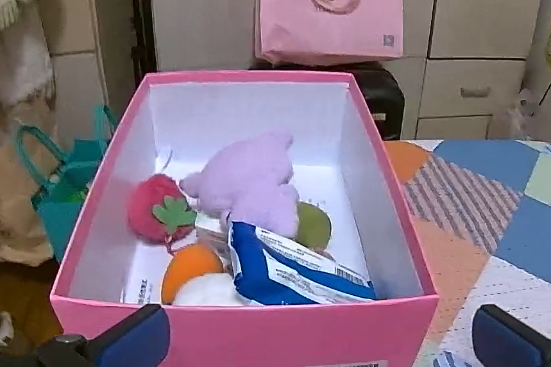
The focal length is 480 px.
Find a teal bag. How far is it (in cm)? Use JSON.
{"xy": [59, 199], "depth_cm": 97.6}
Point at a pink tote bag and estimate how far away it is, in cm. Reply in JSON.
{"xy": [330, 2], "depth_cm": 97.7}
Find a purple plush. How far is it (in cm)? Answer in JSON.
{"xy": [244, 179], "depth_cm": 35.7}
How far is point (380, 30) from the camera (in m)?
1.005
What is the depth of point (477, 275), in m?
0.404
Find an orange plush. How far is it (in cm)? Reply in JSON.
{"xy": [194, 260], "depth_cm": 34.7}
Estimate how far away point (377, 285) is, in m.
0.363
